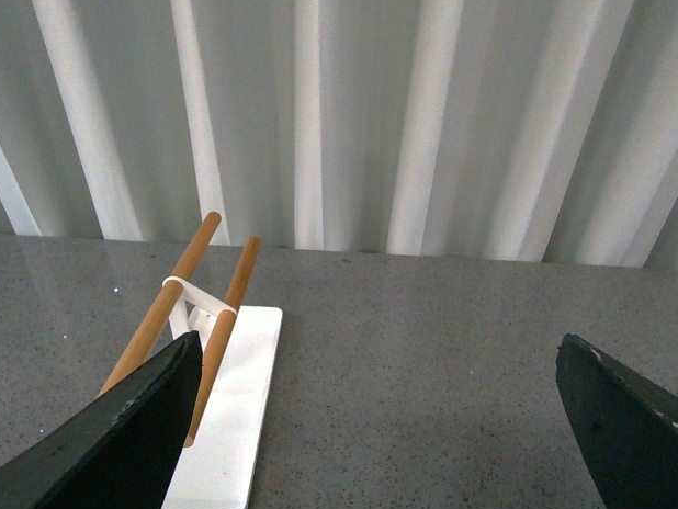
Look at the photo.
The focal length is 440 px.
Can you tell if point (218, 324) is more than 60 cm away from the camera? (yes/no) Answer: no
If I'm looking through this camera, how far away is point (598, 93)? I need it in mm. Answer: 543 mm
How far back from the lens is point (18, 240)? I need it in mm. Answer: 668 mm
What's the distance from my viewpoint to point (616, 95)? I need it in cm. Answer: 57.5 cm
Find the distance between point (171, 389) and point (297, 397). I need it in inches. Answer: 14.3 in
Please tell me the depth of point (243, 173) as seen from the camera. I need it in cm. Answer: 62.7 cm
